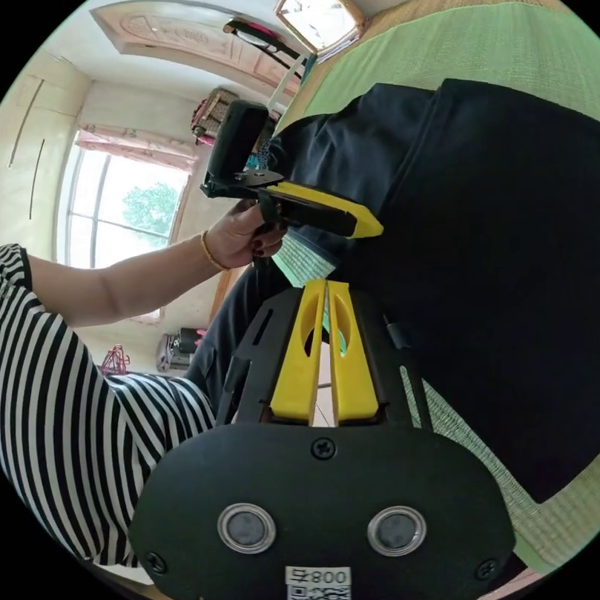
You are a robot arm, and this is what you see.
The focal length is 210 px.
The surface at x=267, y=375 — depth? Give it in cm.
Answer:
7.1 cm or so.
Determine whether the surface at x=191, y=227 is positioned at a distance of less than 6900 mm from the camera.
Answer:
Yep.
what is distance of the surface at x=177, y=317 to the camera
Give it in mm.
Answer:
About 3445 mm from the camera.
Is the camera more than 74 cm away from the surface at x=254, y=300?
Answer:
Nope.
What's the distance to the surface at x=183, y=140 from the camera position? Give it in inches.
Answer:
Approximately 81.4 in.
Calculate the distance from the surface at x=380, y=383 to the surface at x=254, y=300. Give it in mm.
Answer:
About 363 mm, straight-line.
